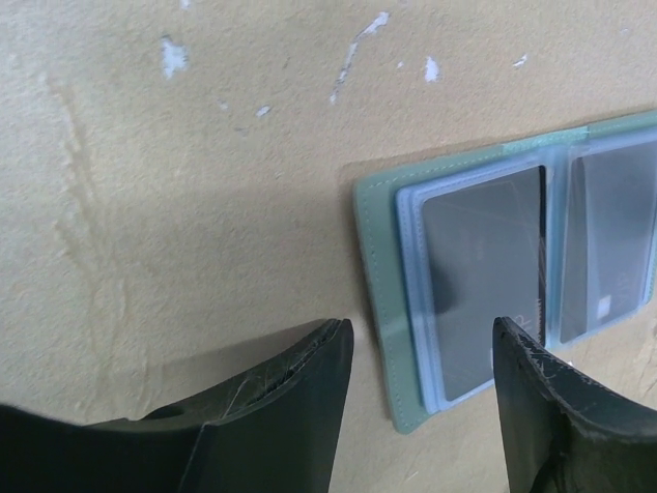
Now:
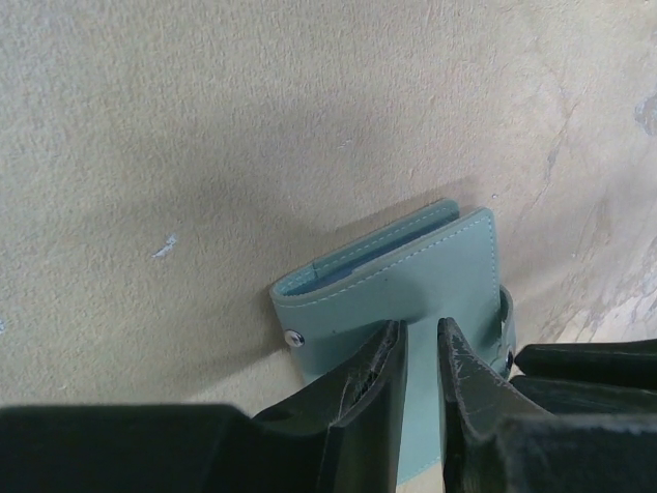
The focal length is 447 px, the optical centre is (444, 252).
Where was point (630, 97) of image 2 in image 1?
out of view
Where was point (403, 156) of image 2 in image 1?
[650, 57]
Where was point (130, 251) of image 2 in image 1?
[505, 54]
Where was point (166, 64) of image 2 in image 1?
out of view
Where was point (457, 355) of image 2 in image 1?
on the gripper
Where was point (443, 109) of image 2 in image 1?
out of view
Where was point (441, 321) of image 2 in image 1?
moved
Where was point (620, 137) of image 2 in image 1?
out of view
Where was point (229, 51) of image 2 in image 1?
out of view
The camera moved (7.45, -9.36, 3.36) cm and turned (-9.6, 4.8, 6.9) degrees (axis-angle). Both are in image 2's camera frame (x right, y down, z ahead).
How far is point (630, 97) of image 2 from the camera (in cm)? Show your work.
In image 1: out of view, so can't triangulate
Depth: about 22.0 cm
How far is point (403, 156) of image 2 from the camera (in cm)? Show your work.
In image 1: (650, 57)
Lens distortion: small
Corrected for the turn = (650, 57) rotated by (9.6, -4.8, -6.9) degrees = (593, -55)
Shift in y = -55 - 156 = -211 px
Pixels from centre = -55 - 252 = -307 px
Depth = (focal length * move down - pixels from centre * move ahead) / shift = (447 * (-9.36) - (-307) * 3.36) / (-211) = (-4183.92 - (-1031.52)) / (-211) = -3152.4 / (-211) = 14.9 cm
